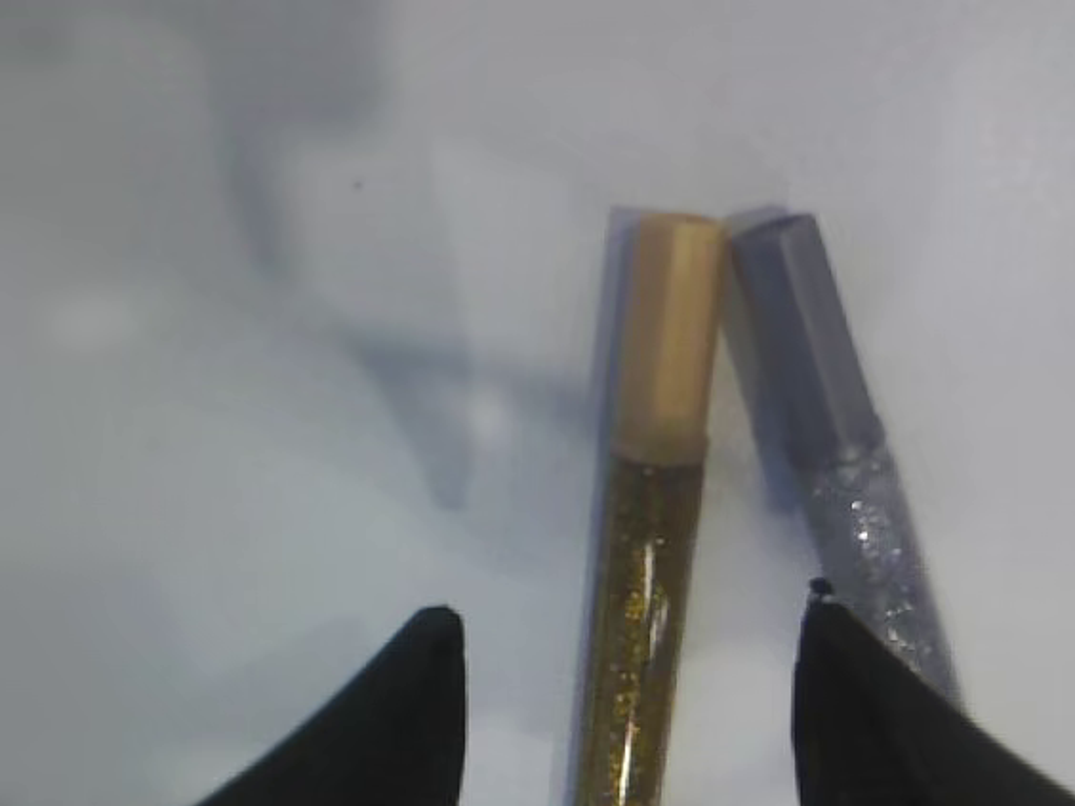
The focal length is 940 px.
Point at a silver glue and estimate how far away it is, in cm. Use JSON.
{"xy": [822, 410], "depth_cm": 12.5}
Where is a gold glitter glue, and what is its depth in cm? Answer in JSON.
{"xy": [649, 570], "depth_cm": 13.2}
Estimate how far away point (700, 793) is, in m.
0.16
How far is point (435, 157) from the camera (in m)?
0.12
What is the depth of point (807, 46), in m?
0.12
